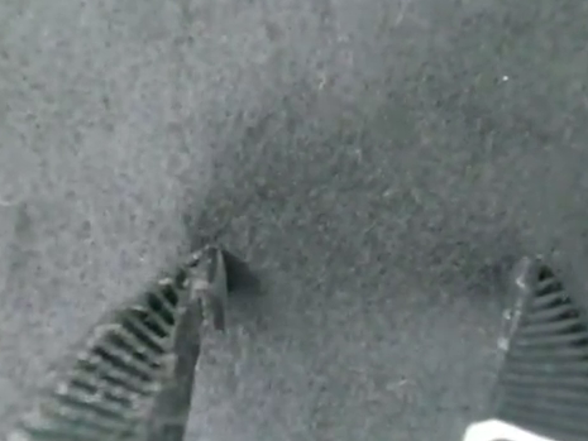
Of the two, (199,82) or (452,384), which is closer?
(199,82)

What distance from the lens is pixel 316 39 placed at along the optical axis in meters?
0.101

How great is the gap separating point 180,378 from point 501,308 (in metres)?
0.067

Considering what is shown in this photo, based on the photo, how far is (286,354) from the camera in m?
0.121

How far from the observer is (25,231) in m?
0.109

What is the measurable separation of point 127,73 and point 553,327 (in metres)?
0.084

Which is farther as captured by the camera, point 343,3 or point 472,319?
point 472,319

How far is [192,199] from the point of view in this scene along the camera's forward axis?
4.30 inches

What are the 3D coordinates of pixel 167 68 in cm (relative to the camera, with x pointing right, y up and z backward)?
(-2.3, 2.7, -10.1)

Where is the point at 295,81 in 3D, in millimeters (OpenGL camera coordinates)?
(0, 25, -103)

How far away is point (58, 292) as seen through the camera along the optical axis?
11.3 centimetres

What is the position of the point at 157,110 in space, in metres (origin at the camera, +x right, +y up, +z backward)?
(-0.025, 0.020, -0.103)

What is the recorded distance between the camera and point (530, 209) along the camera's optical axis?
0.114 metres

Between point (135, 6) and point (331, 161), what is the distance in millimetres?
45

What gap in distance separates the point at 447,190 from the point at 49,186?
0.076m

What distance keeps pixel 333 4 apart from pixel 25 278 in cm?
7.8

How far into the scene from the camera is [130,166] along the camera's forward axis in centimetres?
10.6

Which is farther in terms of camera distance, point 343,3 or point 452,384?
point 452,384

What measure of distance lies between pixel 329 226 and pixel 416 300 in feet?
0.079

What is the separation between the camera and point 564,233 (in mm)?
116

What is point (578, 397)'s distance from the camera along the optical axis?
8.5cm
